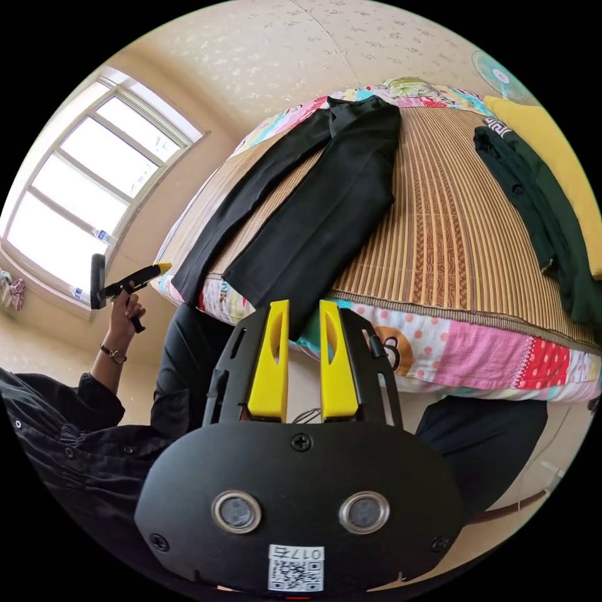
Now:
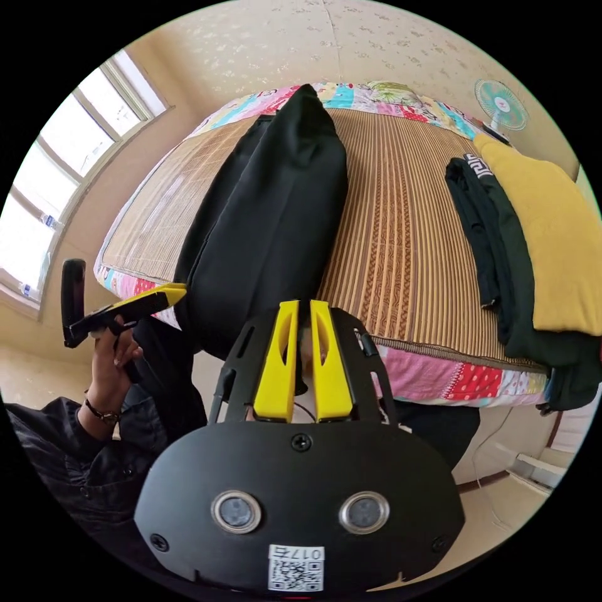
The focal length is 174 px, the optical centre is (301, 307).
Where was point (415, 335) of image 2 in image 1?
[479, 303]
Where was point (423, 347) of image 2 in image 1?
[489, 317]
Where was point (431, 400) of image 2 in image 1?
[500, 391]
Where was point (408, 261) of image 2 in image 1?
[457, 227]
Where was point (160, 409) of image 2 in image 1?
[198, 399]
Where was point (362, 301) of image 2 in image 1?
[414, 271]
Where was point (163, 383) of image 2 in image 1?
[205, 375]
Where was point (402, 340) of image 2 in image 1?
[464, 309]
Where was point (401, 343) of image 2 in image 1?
[463, 313]
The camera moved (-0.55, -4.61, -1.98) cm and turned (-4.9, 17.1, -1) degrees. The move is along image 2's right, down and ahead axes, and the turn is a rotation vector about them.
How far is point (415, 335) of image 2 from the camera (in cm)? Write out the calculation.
Same point in image 1: (479, 303)
Lens distortion: too large to triangulate
Depth by eye ≈ 18.3 cm
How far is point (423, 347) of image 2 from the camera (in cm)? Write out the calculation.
Same point in image 1: (489, 317)
Lens distortion: too large to triangulate
Depth by eye ≈ 17.5 cm
